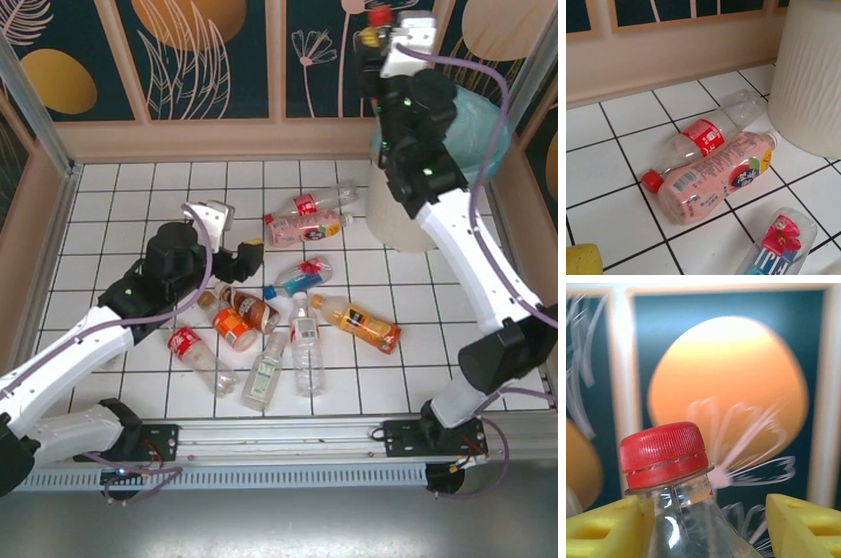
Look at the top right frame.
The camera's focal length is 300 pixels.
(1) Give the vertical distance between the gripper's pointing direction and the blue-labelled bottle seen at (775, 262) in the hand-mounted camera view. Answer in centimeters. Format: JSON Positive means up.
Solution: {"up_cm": -17.0}
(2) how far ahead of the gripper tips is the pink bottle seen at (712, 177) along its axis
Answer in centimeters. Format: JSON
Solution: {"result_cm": 25.1}
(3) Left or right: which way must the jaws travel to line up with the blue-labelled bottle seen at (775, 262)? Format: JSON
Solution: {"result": "right"}
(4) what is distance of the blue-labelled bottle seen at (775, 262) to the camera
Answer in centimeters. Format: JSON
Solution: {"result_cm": 31.0}
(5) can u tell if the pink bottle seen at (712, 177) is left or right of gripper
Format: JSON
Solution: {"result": "left"}
